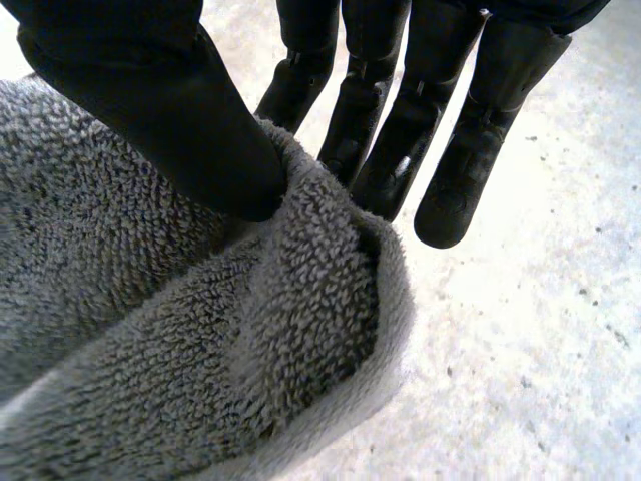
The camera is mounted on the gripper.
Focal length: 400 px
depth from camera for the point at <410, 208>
678 mm

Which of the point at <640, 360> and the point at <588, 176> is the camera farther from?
The point at <588, 176>

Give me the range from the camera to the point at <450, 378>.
555 mm

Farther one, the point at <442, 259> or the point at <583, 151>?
The point at <583, 151>

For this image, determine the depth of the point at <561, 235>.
659 mm

